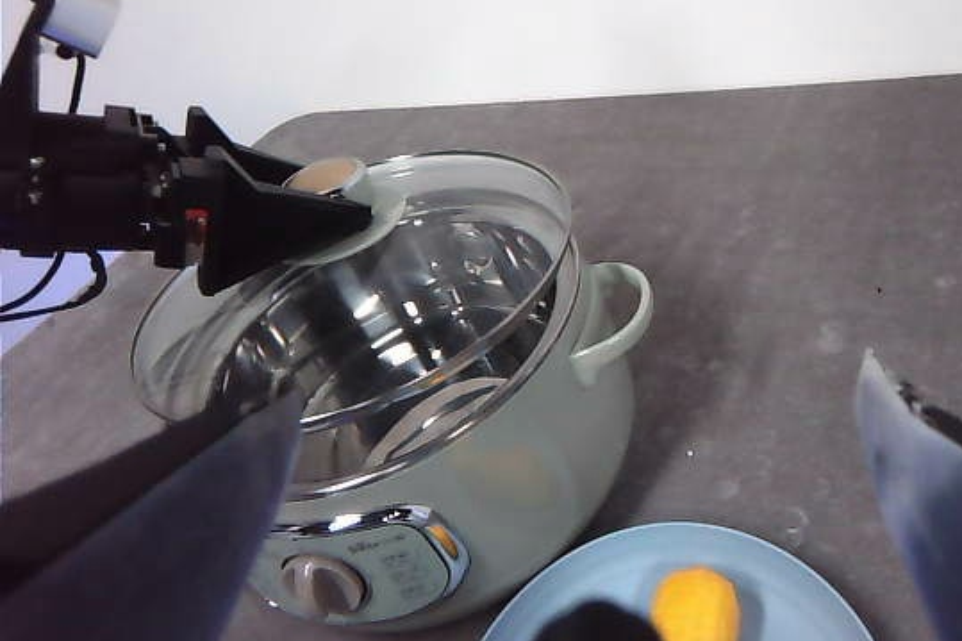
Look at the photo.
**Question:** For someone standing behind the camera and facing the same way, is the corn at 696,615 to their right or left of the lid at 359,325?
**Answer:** right

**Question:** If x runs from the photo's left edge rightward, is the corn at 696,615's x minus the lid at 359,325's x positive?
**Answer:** yes

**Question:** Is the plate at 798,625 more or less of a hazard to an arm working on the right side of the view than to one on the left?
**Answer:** more

